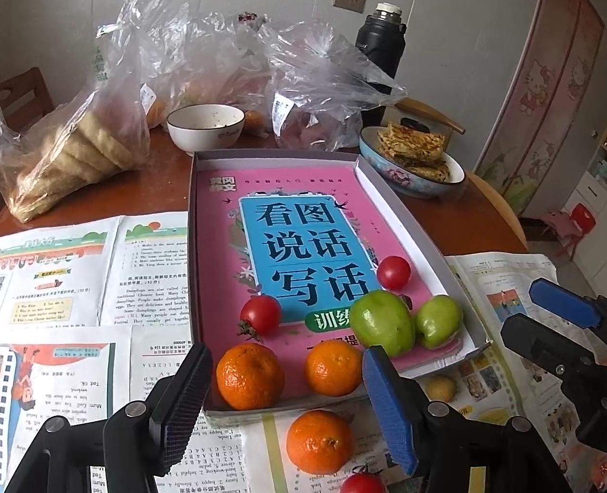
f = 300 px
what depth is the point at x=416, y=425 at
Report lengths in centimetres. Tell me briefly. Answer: 6.8 cm, roughly.
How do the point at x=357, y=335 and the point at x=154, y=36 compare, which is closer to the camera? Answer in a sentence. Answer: The point at x=357, y=335 is nearer the lens.
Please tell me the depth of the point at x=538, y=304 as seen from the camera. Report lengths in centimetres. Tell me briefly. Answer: Estimated at 15.8 cm.
